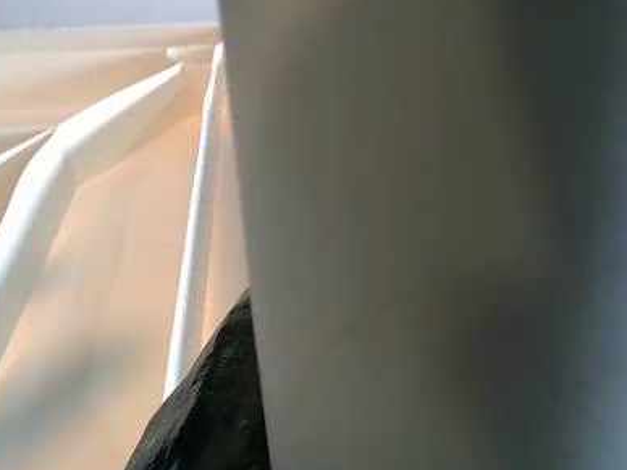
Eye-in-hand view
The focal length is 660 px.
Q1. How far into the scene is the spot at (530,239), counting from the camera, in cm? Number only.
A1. 4.8

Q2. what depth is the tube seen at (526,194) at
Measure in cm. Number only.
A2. 4.7

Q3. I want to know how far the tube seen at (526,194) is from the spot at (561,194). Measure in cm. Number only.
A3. 0.3

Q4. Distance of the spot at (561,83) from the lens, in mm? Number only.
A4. 43

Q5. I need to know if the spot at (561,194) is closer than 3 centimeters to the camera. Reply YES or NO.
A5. NO.

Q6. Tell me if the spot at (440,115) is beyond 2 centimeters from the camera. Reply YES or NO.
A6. YES.

